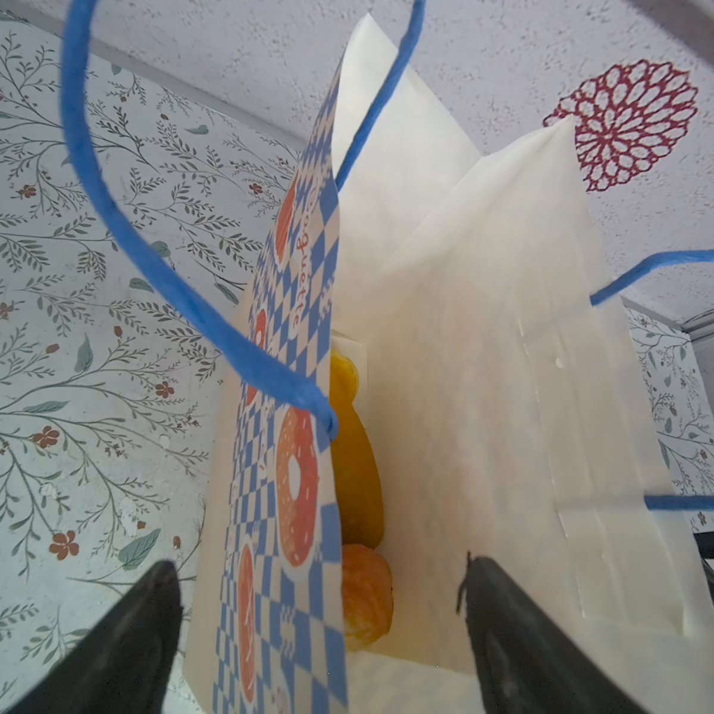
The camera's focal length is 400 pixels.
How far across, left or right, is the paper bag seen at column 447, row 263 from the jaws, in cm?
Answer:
8.6 right
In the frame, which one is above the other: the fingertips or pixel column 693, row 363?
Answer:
pixel column 693, row 363
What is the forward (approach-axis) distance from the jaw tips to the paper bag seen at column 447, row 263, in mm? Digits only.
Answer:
212
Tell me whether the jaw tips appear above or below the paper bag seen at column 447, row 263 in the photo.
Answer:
below
